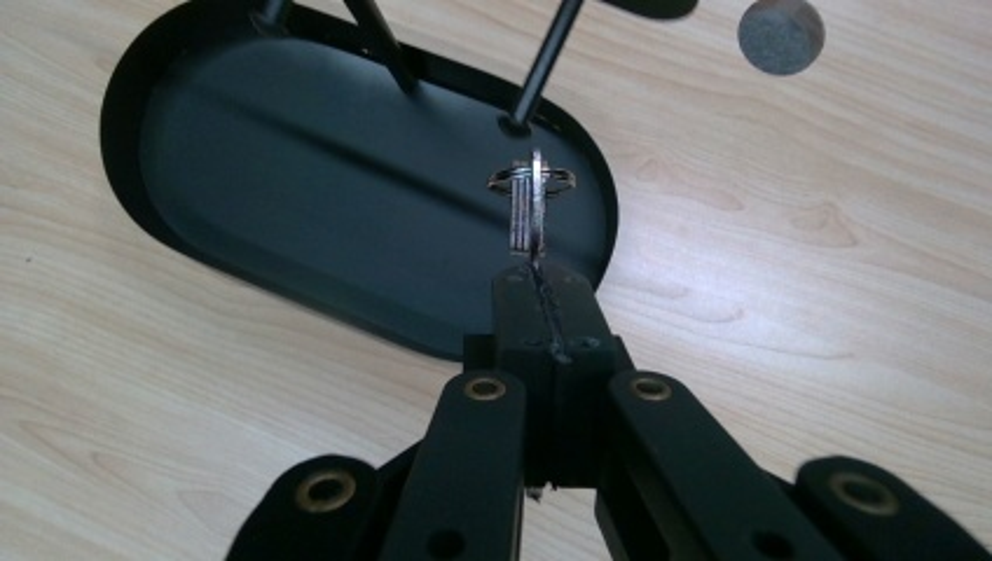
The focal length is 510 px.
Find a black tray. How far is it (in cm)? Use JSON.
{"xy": [300, 174], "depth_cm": 30.2}
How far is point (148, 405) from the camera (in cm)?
30.2
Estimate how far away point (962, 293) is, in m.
0.282
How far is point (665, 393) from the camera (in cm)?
7.5
